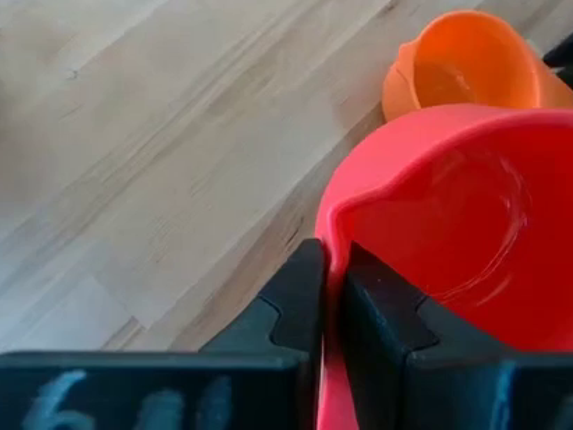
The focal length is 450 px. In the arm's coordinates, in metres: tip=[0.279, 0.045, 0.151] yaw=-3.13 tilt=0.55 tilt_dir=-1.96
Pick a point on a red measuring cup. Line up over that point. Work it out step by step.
Red measuring cup: at (510, 249)
Going straight down, the gripper lands at: (243, 257)
Error right in the image: about 0.063 m
Error up in the image: about 0.002 m
Image right, in the arm's axes = (cos(yaw), sin(yaw)) = (cos(-3.13), sin(-3.13)) = (-1.000, -0.012)
Image up, in the arm's axes = (-sin(yaw), cos(yaw)) = (0.012, -1.000)
Move = error right * image right + error up * image up = 0.063 * (-1.000, -0.012) + 0.002 * (0.012, -1.000) = (-0.063, -0.003) m
New position = tip + move = (0.279, 0.045) + (-0.063, -0.003) = (0.216, 0.042) m
Length of the move = sqrt((-0.063)^2 + (-0.003)^2) = 0.063 m
Lined up already (within 0.02 m)? 0.063 >= 0.02, so no
